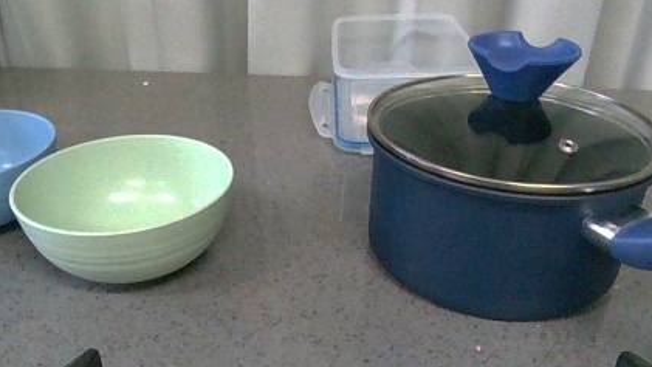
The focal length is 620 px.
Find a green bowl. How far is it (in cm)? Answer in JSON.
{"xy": [120, 209], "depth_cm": 44.2}
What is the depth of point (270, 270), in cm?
40.3
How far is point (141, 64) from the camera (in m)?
0.780
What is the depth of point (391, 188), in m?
0.362
